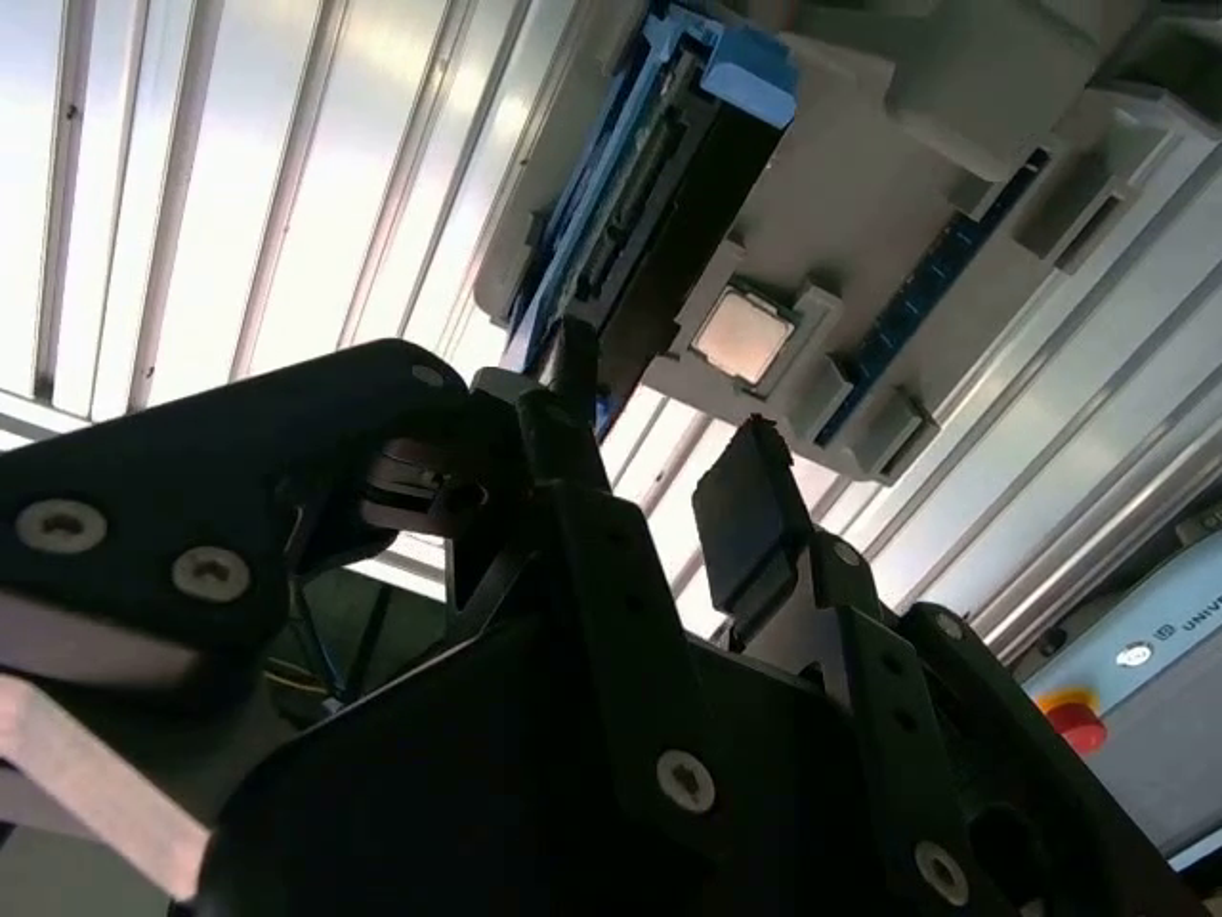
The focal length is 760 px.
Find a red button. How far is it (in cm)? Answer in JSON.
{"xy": [1075, 721], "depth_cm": 38.7}
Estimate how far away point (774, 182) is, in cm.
28.7
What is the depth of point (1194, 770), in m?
0.45
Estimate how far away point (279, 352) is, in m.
0.34
